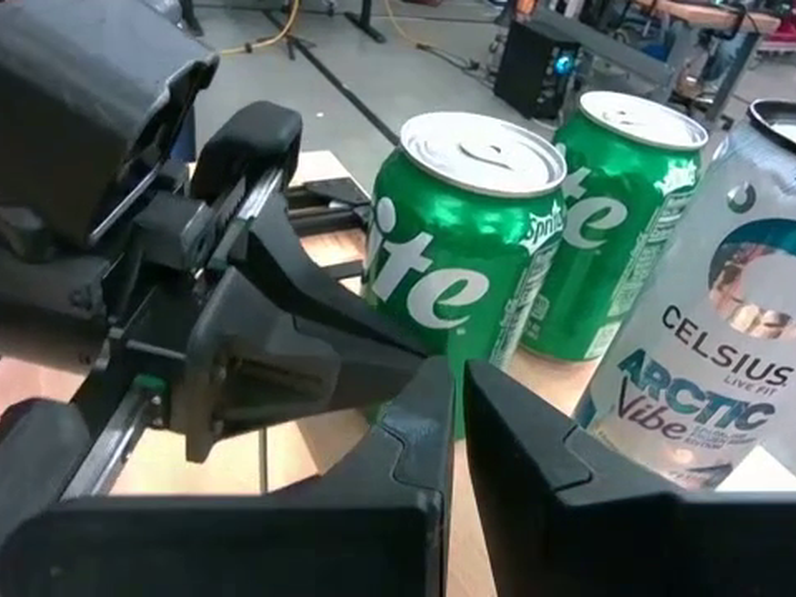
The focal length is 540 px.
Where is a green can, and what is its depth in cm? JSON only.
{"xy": [463, 234], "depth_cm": 15.9}
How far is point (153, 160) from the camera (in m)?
0.15
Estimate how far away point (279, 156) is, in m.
0.20
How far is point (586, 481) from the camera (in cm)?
6.0
